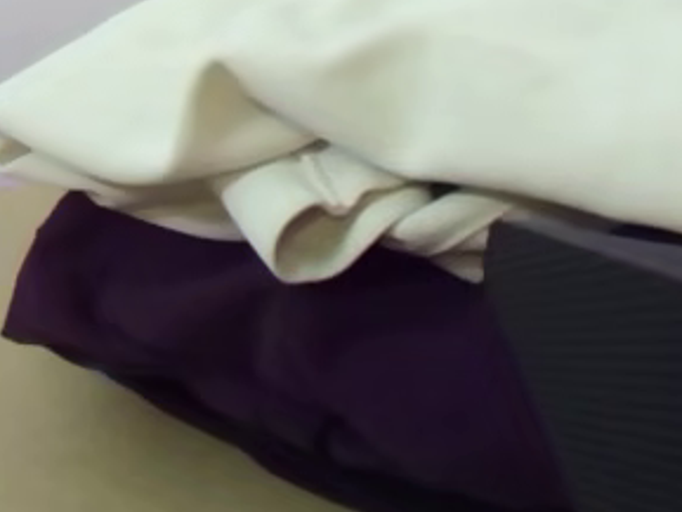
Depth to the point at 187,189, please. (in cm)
About 24.9 cm.
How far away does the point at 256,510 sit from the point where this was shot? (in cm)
Roughly 27.2 cm from the viewpoint.
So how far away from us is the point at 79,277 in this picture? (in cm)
The point at 79,277 sits about 27.8 cm away.
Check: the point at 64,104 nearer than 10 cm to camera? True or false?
False
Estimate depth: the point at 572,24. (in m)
I'd estimate 0.197 m.
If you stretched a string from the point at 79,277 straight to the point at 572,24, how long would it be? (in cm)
roughly 18.5 cm
